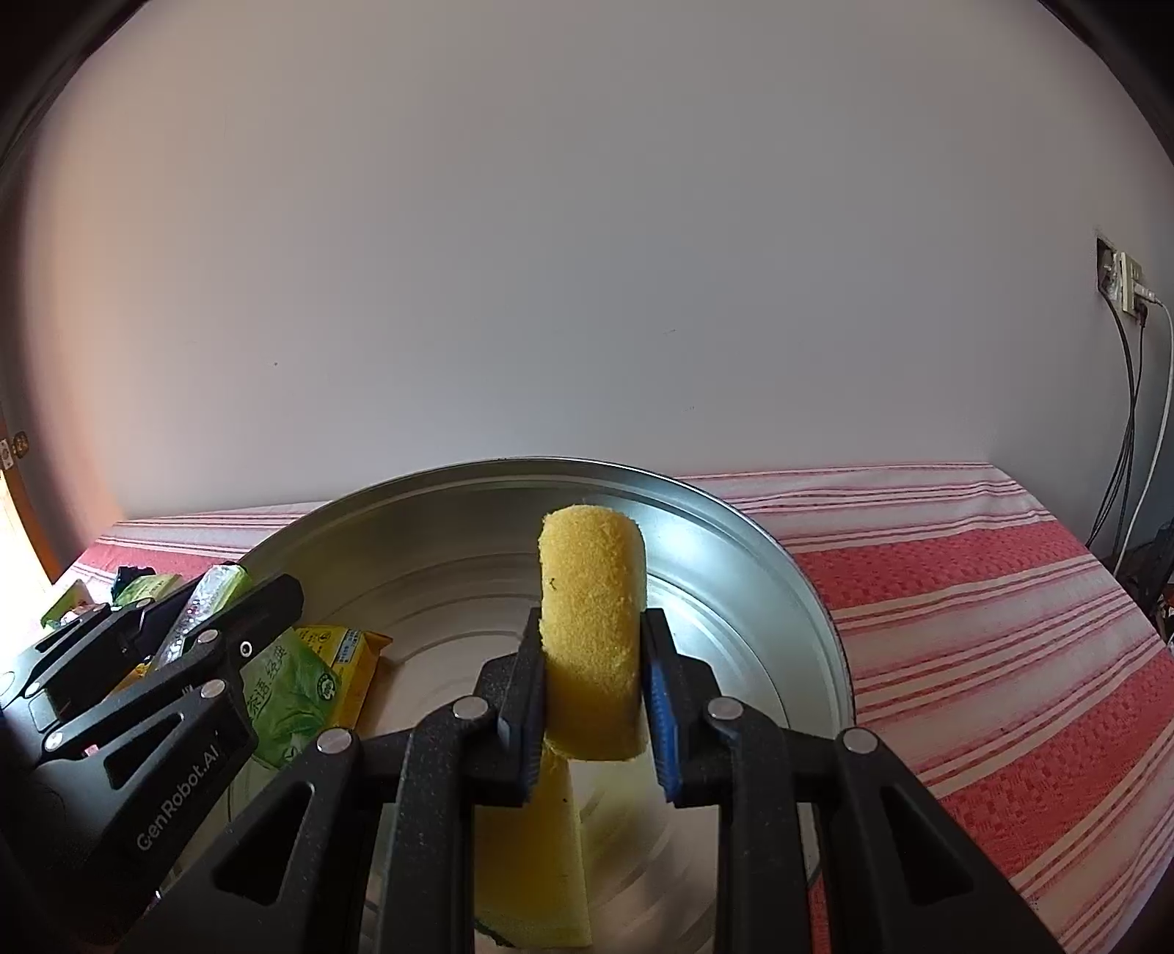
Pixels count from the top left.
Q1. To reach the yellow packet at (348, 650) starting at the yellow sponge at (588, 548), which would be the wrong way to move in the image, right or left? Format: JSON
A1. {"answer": "right"}

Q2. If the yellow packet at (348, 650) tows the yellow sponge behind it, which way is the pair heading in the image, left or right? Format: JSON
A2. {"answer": "left"}

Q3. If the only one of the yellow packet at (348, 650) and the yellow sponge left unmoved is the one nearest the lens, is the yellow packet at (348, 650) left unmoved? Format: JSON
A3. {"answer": "no"}

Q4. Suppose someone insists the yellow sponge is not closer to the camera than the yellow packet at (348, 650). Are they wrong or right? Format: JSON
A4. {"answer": "wrong"}

